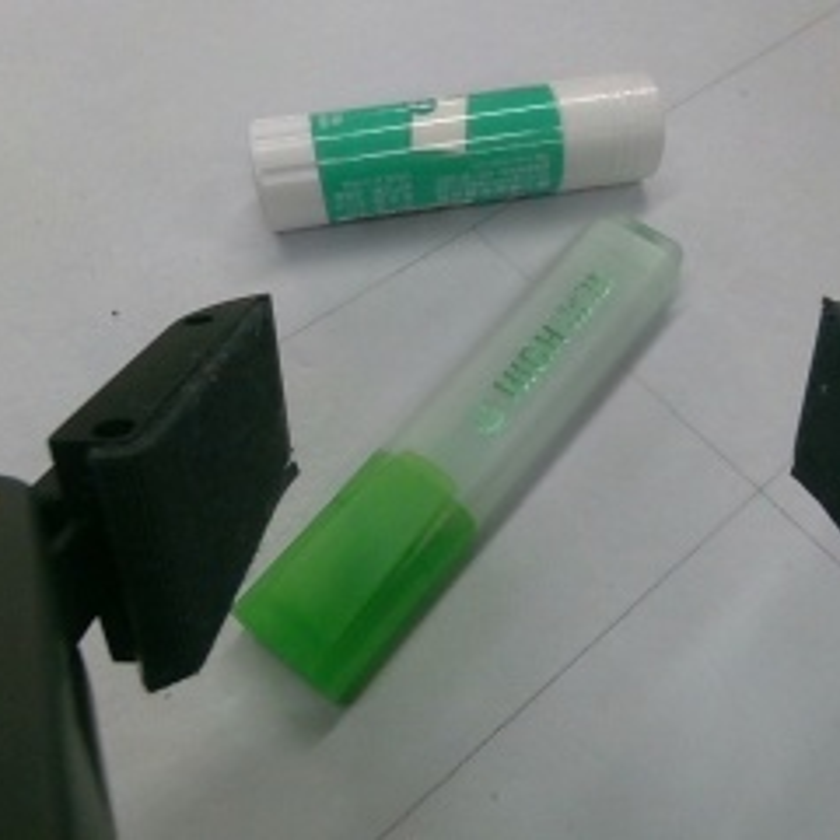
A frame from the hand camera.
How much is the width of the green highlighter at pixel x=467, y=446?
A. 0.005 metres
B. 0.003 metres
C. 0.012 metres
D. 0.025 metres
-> D
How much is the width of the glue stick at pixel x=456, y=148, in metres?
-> 0.023 metres.
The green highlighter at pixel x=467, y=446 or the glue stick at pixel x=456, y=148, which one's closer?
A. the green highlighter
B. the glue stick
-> A
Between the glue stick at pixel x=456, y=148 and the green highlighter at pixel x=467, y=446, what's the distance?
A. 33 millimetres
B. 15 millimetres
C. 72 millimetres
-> C
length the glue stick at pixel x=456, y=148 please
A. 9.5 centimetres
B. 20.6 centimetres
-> A
